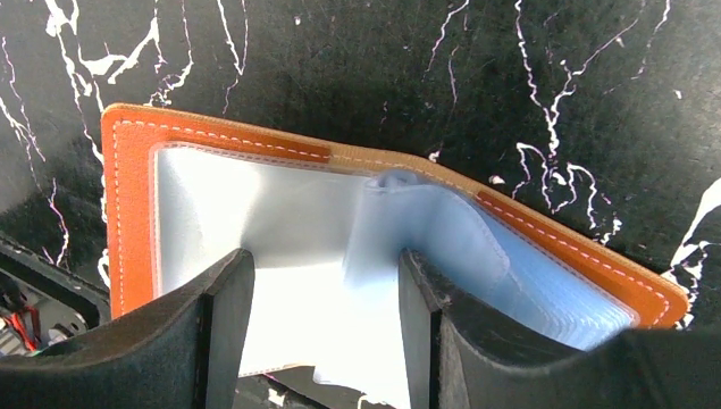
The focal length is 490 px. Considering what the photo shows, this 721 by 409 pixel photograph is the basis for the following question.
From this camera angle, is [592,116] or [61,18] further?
[61,18]

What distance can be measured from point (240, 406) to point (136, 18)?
0.198m

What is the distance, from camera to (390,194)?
0.142 meters

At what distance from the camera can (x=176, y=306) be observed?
9.5cm

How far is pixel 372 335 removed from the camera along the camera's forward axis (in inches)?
6.82

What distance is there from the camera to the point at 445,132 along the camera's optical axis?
0.429 ft

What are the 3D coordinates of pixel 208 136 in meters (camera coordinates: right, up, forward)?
(-0.040, 0.018, 0.127)

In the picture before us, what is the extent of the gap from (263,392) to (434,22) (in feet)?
0.645

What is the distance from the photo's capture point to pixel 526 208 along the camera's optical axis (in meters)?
0.132

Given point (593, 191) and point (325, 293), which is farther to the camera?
point (325, 293)

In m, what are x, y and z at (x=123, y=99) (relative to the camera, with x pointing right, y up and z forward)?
(-0.085, 0.037, 0.172)

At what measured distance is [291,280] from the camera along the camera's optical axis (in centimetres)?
16.0

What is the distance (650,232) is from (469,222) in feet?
0.144

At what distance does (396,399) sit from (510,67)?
0.439 ft

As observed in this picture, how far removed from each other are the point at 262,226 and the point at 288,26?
0.189 feet

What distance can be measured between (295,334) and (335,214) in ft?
0.168

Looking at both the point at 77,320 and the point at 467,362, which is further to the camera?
the point at 77,320

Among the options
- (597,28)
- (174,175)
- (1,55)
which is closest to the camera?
(597,28)

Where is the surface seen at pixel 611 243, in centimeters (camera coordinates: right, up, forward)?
(6.5, -1.0, 12.8)

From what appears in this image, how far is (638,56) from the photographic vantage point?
104 millimetres

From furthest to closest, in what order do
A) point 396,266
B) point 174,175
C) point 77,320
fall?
point 77,320
point 396,266
point 174,175

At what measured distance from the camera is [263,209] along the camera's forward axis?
5.65 inches

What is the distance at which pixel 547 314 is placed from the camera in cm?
13.5
